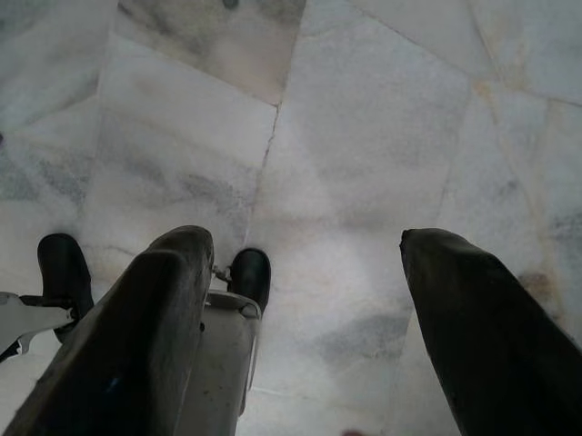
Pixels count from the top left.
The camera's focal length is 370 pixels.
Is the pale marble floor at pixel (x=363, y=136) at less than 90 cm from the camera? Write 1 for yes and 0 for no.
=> 1
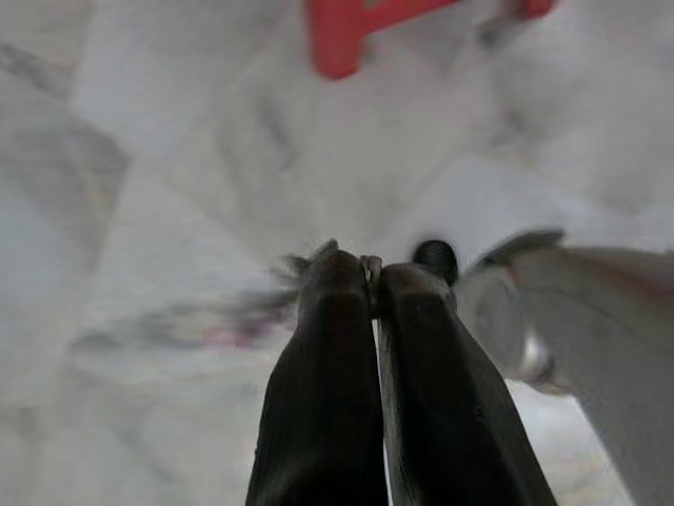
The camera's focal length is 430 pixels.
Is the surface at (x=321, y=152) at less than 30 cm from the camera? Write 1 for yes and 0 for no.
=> 0
